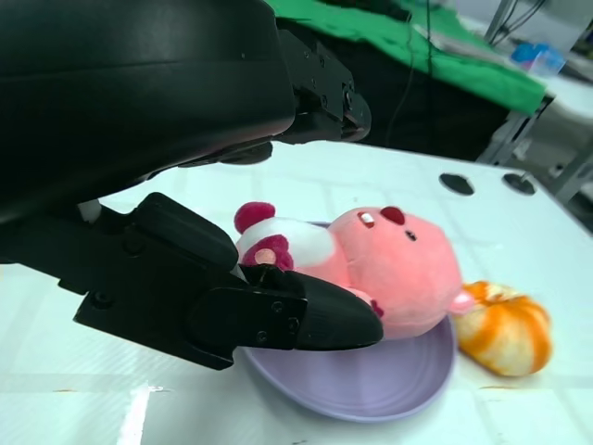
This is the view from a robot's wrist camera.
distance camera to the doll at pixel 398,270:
25.1cm
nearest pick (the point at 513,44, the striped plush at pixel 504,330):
the striped plush at pixel 504,330
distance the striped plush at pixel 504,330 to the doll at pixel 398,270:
14.2cm
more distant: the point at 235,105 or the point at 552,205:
the point at 552,205
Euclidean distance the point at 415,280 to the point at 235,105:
21.0cm
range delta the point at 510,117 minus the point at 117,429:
64.8cm
